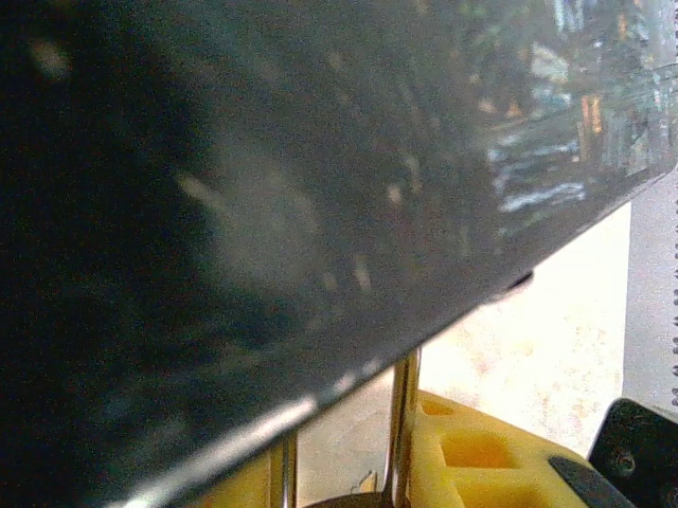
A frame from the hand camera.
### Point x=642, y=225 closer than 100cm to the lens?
yes

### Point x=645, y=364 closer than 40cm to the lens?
no

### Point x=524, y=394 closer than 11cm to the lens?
no

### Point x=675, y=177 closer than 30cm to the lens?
no

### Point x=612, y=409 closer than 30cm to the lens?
yes

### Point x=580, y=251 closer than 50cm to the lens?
yes

